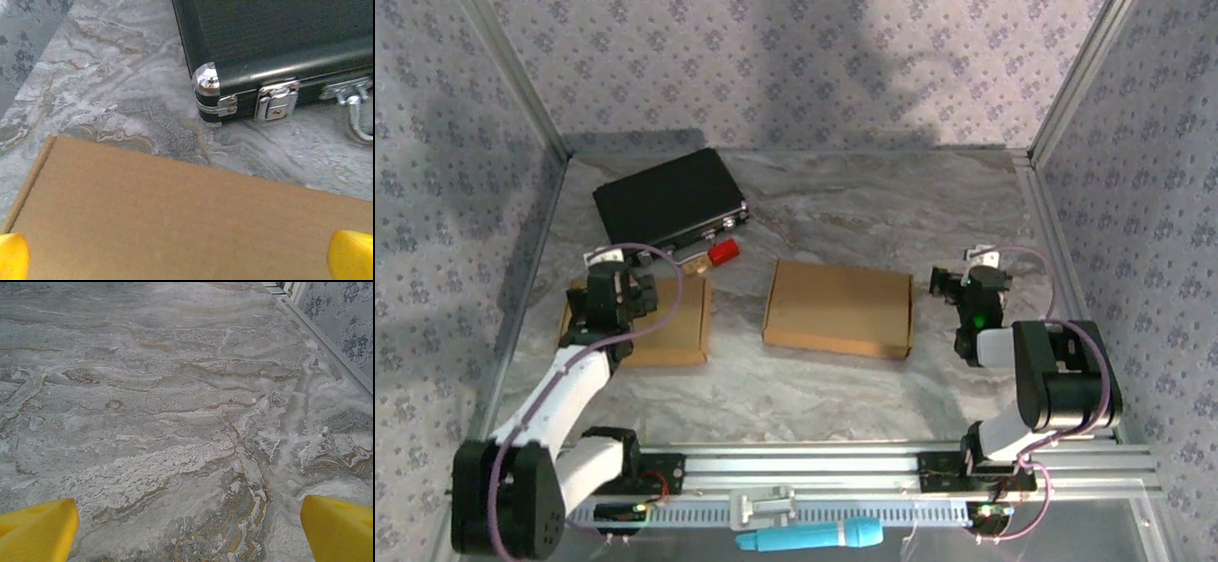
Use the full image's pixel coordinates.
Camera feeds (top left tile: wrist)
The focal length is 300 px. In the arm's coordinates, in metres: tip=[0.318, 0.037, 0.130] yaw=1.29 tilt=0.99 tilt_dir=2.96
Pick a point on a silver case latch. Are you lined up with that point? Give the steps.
Silver case latch: at (277, 100)
Where the gripper would land, going straight down: (195, 272)
Gap right in the picture: about 0.056 m
Gap up in the picture: about 0.104 m
Picture right, in the arm's axes = (cos(yaw), sin(yaw)) = (cos(1.29), sin(1.29)) = (0.277, 0.961)
Picture up, in the arm's axes = (-sin(yaw), cos(yaw)) = (-0.961, 0.277)
Move = gap right * picture right + gap up * picture up = 0.056 * (0.277, 0.961) + 0.104 * (-0.961, 0.277) = (-0.084, 0.083) m
Goal = tip + move = (0.318, 0.037) + (-0.084, 0.083) = (0.234, 0.120) m
Length of the move = sqrt((-0.084)^2 + 0.083^2) = 0.118 m
Lined up (within 0.02 m)? 0.118 >= 0.02, so no
